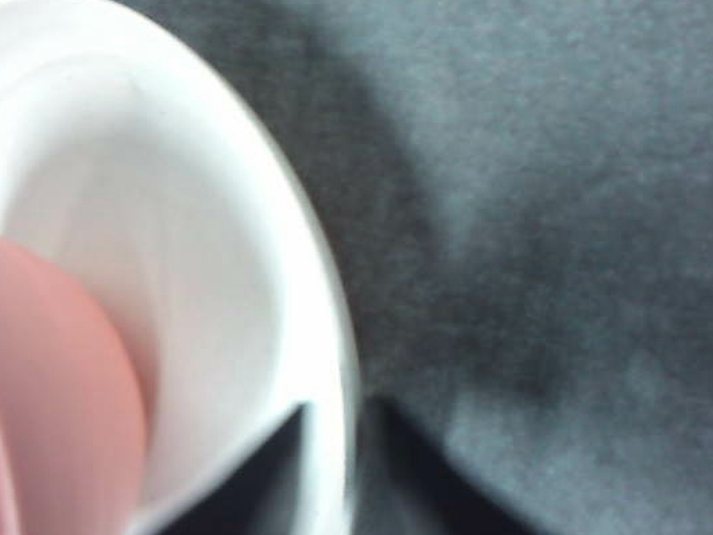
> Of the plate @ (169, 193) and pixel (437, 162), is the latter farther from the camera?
no
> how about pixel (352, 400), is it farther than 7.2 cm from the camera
yes
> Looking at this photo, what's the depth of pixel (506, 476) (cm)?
~12.7 cm
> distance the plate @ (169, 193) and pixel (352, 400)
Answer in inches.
~2.8 in
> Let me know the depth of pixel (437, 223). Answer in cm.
~13.0 cm
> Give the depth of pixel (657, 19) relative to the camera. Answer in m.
~0.109 m
